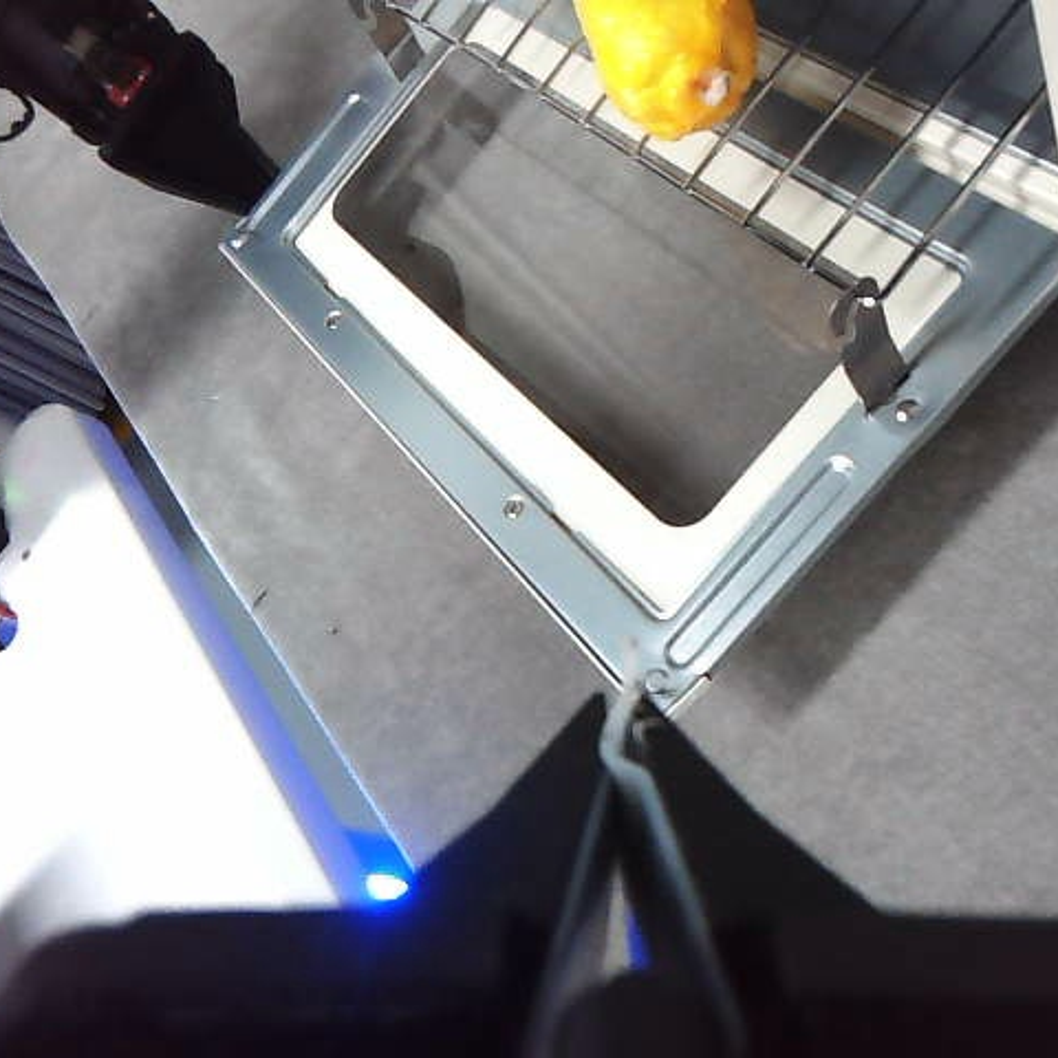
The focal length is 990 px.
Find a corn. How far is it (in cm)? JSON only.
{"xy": [668, 56], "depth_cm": 24.3}
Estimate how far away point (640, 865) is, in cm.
10.4
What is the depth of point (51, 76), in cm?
36.6
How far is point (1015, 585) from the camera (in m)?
0.276
